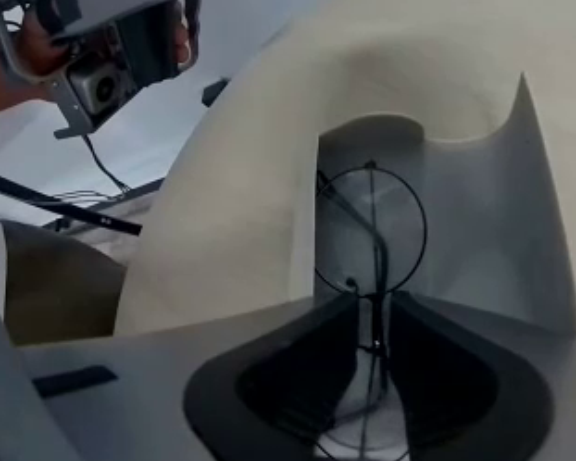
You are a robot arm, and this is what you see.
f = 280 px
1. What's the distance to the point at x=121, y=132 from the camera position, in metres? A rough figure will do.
0.86 metres
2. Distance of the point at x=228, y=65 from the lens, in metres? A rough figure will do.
0.63 metres
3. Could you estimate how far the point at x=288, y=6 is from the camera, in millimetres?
474 millimetres
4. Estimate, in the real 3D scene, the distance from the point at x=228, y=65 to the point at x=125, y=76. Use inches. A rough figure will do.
21 inches
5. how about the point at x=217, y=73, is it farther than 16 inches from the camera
yep
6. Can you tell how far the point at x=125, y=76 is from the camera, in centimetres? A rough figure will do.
17 centimetres
